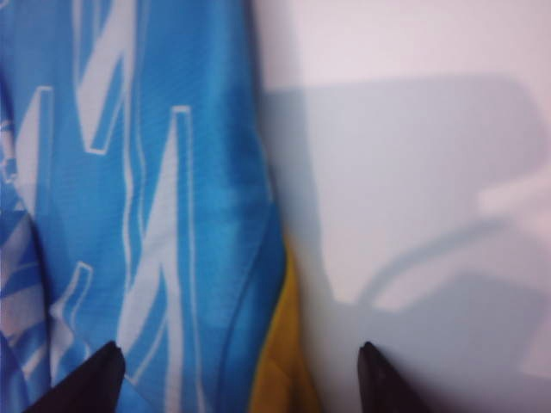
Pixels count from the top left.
I'd like to know the distance between point (x=437, y=142) and point (x=222, y=60). [millimeters] Around 64 millimeters
Please verify whether the lens is less than 80 millimeters from point (x=256, y=37). No
distance from point (x=256, y=37) to point (x=277, y=365)? [millimeters] Around 101 millimeters
From point (x=498, y=285), how far is point (x=506, y=212)? [millimeters] Around 17 millimeters
Pick the nearer of point (x=506, y=212) and point (x=222, y=60). Point (x=506, y=212)
how far past point (x=498, y=285) is point (x=305, y=123), depth-wise
[millimeters] Around 25 millimeters
How far away does point (x=277, y=365) sit from the point where this was shot? [millimeters] Around 111 millimeters
